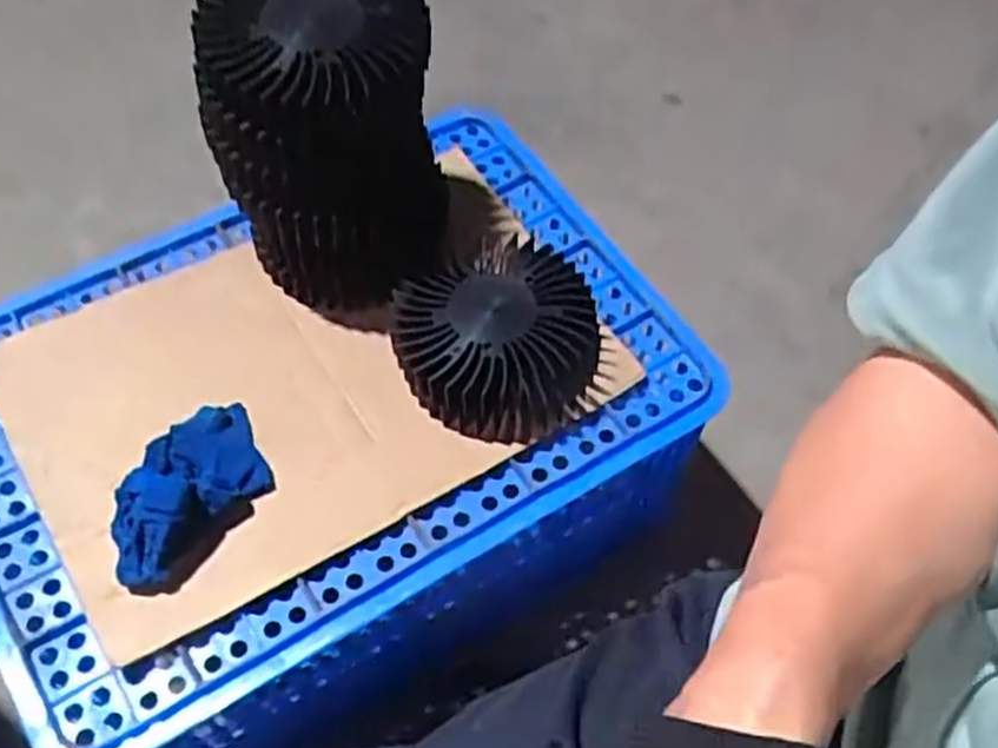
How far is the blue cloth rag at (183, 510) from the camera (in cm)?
65.1
